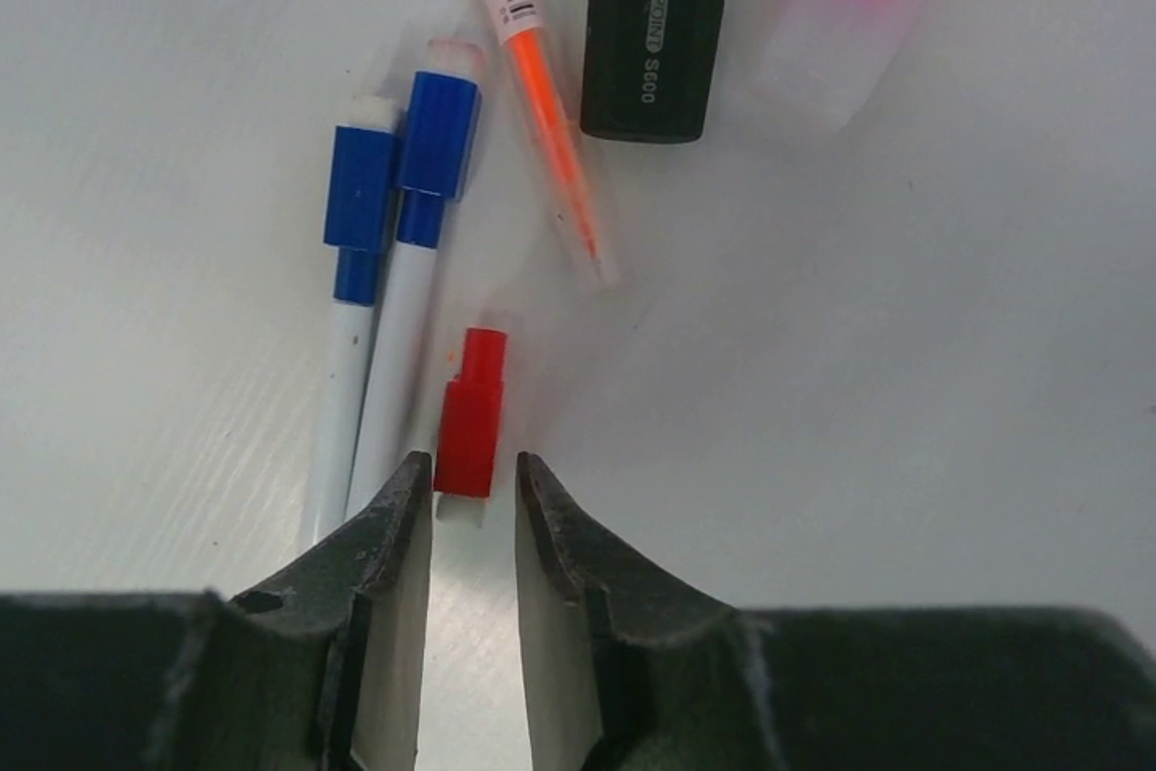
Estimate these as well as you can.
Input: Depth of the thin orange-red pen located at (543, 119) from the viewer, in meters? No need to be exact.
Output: I'd say 0.14 meters.
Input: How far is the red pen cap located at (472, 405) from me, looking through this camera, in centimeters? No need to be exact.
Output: Estimated at 15 centimeters.
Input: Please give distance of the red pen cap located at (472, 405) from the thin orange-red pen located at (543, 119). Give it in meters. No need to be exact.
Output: It comes to 0.06 meters.
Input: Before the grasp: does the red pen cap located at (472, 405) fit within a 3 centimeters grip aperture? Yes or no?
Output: yes
